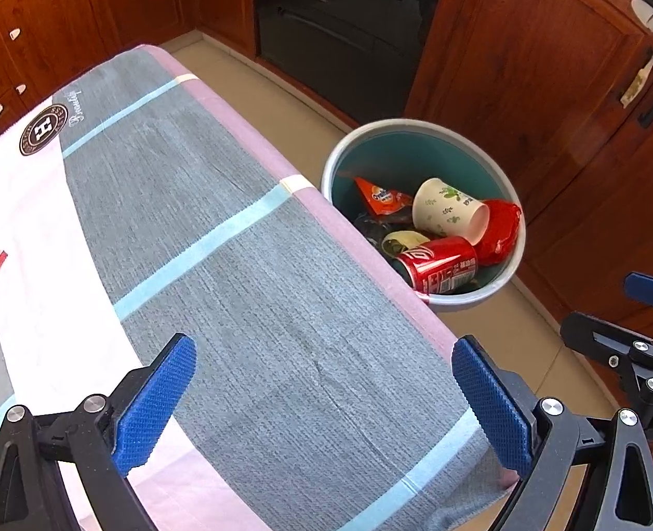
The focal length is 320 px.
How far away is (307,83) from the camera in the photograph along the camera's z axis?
850mm

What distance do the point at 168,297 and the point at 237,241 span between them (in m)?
0.062

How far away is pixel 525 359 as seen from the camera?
69.0 cm

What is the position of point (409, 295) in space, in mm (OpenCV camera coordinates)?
(56, 21, 212)

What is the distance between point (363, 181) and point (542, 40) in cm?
37.3

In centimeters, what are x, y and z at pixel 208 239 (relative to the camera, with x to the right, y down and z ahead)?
(-8.4, -1.8, 21.7)

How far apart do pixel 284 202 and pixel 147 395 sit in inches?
7.04

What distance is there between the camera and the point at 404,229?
1.306ft

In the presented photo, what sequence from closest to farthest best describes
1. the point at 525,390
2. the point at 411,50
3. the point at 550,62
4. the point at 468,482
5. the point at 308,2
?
the point at 525,390 → the point at 468,482 → the point at 550,62 → the point at 411,50 → the point at 308,2

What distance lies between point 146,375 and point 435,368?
170 mm

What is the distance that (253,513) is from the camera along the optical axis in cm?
14.8

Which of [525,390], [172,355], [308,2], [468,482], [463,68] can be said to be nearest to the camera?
[525,390]

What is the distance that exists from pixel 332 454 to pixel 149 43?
1.525 m

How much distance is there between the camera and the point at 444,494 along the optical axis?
0.158m

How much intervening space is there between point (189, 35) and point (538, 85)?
138.6 cm

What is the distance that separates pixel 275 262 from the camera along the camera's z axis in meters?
0.213

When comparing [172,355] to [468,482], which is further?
[468,482]

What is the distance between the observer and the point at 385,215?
0.387m

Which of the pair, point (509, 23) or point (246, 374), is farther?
point (509, 23)

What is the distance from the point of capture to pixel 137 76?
0.968 ft

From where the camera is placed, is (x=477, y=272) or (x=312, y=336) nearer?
(x=312, y=336)

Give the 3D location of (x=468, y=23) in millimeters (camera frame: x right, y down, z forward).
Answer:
(241, -401, 383)

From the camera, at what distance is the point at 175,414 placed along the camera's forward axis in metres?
0.169
